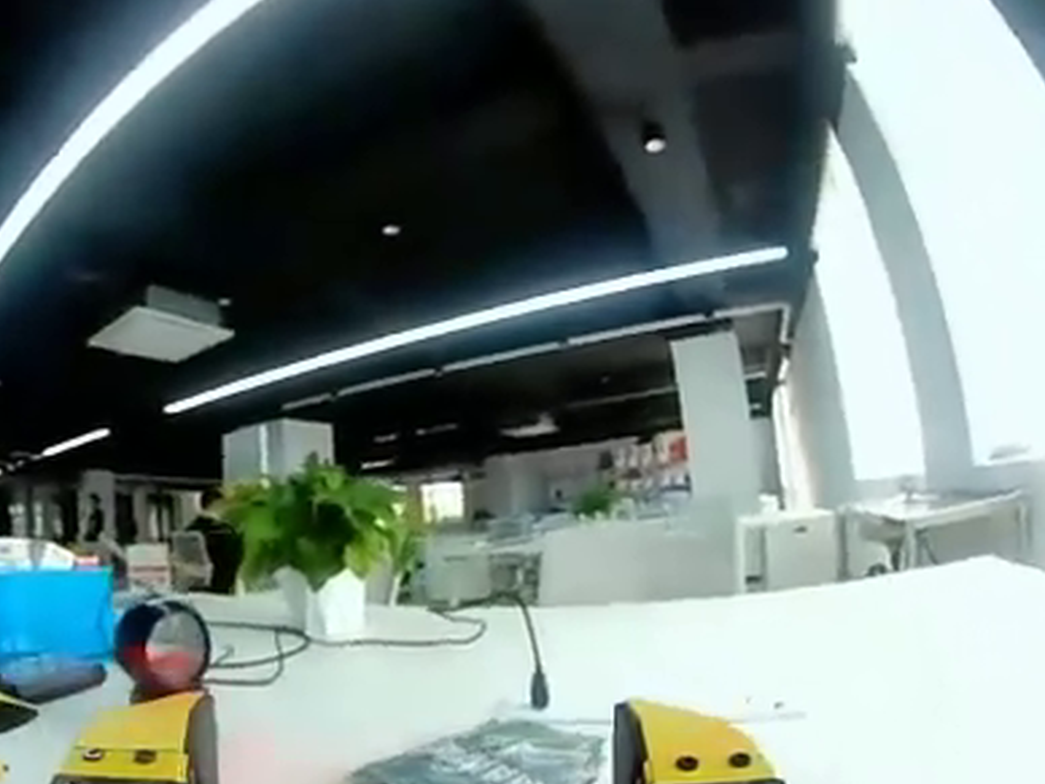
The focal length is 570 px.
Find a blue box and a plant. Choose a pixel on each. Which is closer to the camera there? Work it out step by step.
Blue box: at (17, 610), depth ≈ 57.1 cm
Plant: at (324, 521), depth ≈ 91.5 cm
Depths: 57.1 < 91.5
Closer: blue box
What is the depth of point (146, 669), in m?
0.420
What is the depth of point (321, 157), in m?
2.583
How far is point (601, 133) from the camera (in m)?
2.466
